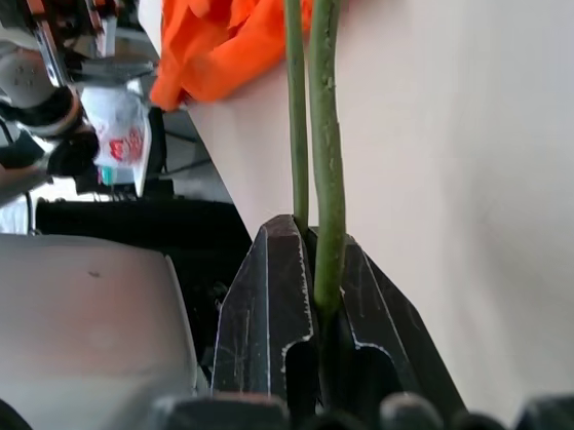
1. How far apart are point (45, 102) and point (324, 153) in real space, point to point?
Around 36.8 centimeters.
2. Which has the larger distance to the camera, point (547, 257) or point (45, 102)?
Point (45, 102), by depth.
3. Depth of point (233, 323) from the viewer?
The depth is 6.2 centimeters.
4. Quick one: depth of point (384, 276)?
7.0 centimeters or so.
